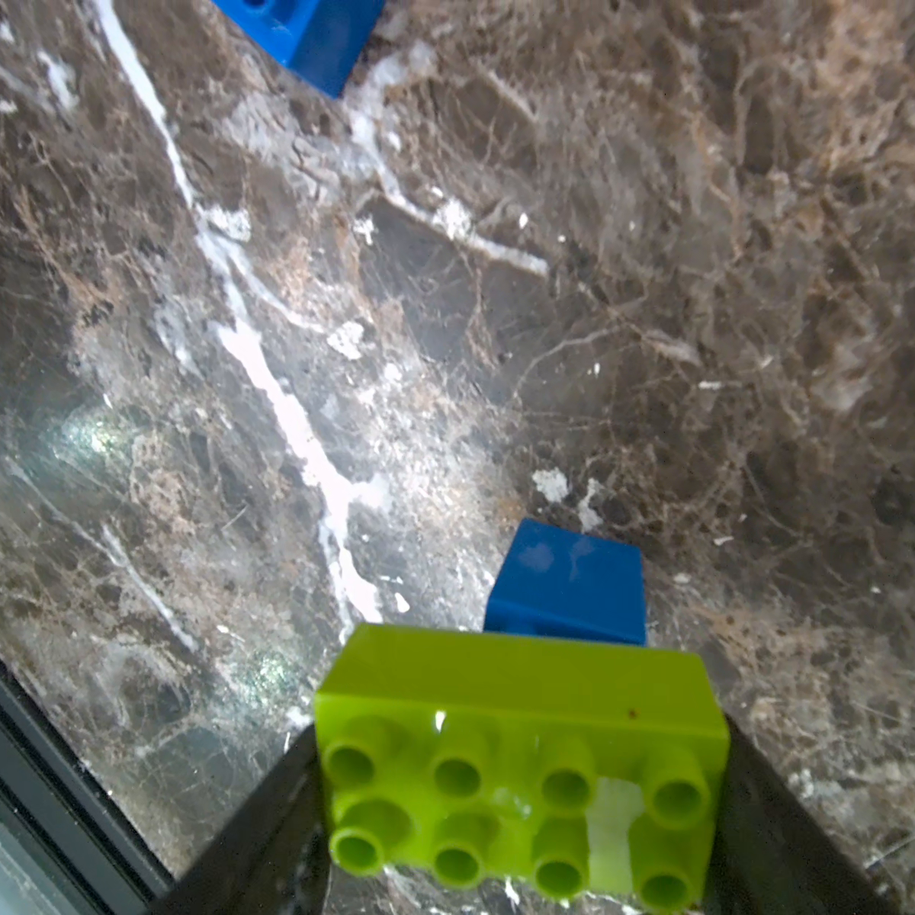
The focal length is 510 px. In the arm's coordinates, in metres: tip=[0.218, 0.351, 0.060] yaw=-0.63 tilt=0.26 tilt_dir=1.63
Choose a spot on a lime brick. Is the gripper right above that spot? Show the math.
Lime brick: pixel (527, 757)
Spot straight below the gripper: (520, 747)
Gap right in the image ≈ 0.003 m
Gap up in the image ≈ 0.012 m
Image right, in the arm's axes = (cos(yaw), sin(yaw)) = (cos(-0.63), sin(-0.63)) = (0.808, -0.589)
Image up, in the arm's axes = (-sin(yaw), cos(yaw)) = (0.589, 0.808)
Move = gap right × image right + gap up × image up = 0.003 × (0.808, -0.589) + 0.012 × (0.589, 0.808) = (0.009, 0.008) m
New position = tip + move = (0.218, 0.351) + (0.009, 0.008) = (0.227, 0.359) m
Length of the move = √(0.009² + 0.008²) = 0.012 m
Lined up (within 0.02 m)? 0.012 < 0.02, so yes
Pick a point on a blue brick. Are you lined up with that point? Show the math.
Blue brick: pixel (567, 589)
Spot straight below the gripper: (520, 747)
Gap right in the image ≈ 0.007 m
Gap up in the image ≈ 0.020 m
Image right, in the arm's axes = (cos(yaw), sin(yaw)) = (cos(-0.63), sin(-0.63)) = (0.808, -0.589)
Image up, in the arm's axes = (-sin(yaw), cos(yaw)) = (0.589, 0.808)
Move = gap right × image right + gap up × image up = 0.007 × (0.808, -0.589) + 0.020 × (0.589, 0.808) = (0.017, 0.012) m
New position = tip + move = (0.218, 0.351) + (0.017, 0.012) = (0.235, 0.363) m
Length of the move = √(0.017² + 0.012²) = 0.021 m
Lined up (within 0.02 m)? 0.021 ≥ 0.02, so no
